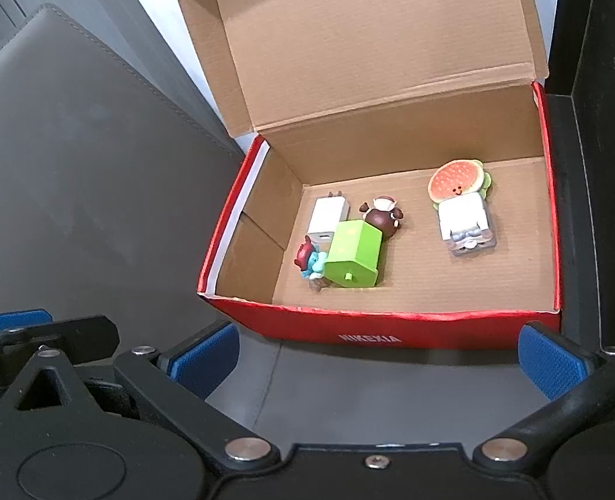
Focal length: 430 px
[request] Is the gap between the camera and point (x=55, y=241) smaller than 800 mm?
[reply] Yes
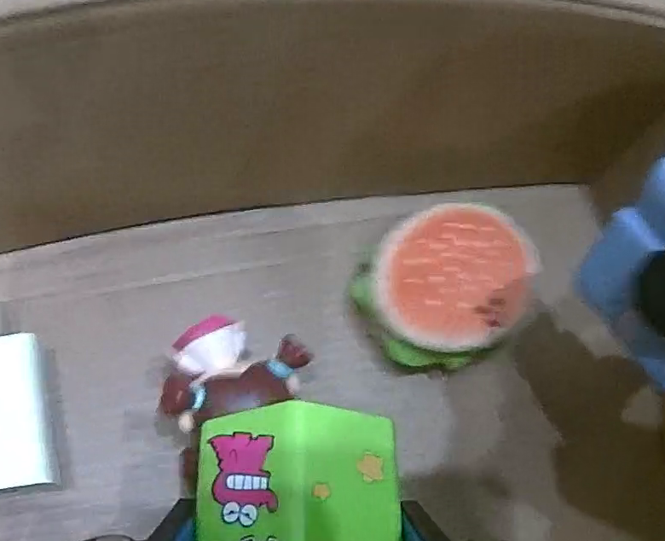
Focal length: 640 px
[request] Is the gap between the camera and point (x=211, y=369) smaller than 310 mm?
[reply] Yes
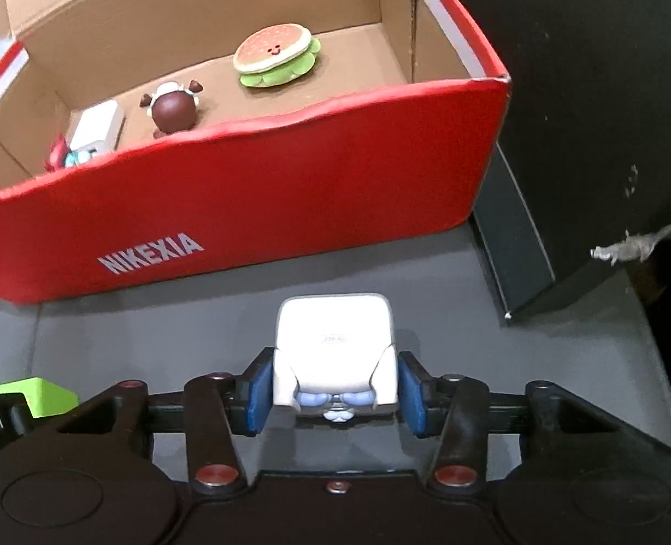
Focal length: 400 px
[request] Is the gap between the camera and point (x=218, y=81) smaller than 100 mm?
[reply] No
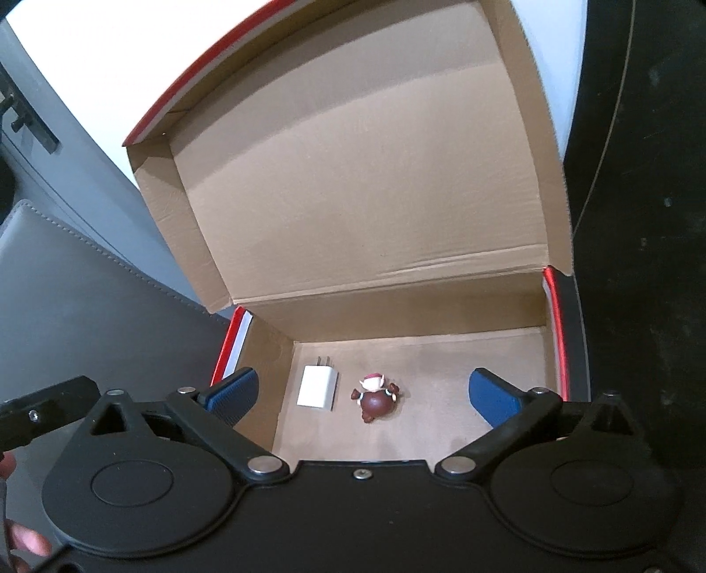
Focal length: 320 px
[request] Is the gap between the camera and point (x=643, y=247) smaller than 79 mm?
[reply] No
